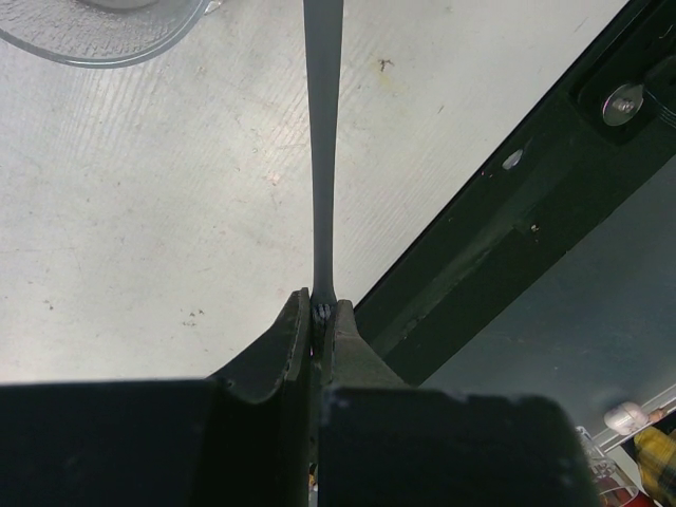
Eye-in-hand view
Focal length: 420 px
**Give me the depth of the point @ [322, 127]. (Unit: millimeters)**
The camera is 126 millimeters from the point @ [322, 127].

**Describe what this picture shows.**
A dark gripper holds a long grey strip above a scuffed pale surface, with part of a clear dish at the top left, a dark diagonal bar on the right and a few objects in the bottom right corner.

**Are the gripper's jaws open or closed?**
The tips of the jaws are closed together on a long grey strip.

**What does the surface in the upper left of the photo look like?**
It is a pale, flat surface with scuffs and small dark marks.

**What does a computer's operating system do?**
It manages the computer's hardware and lets other programs run on it.

